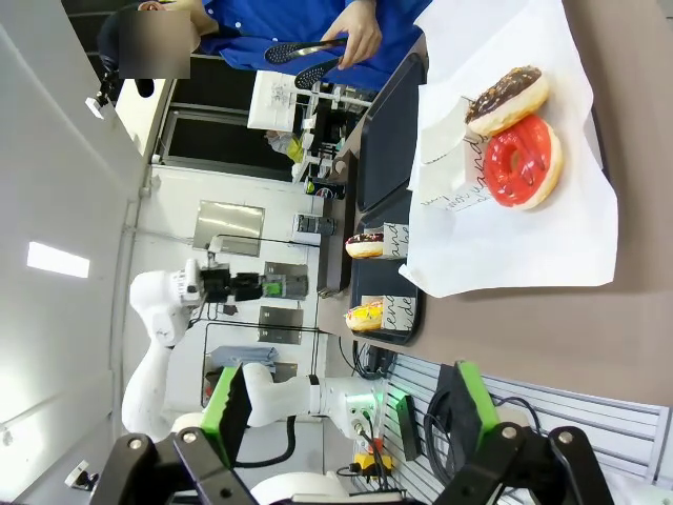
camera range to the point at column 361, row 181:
0.8 m
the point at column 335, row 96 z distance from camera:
2.0 m
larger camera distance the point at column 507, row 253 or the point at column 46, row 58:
the point at column 46, row 58
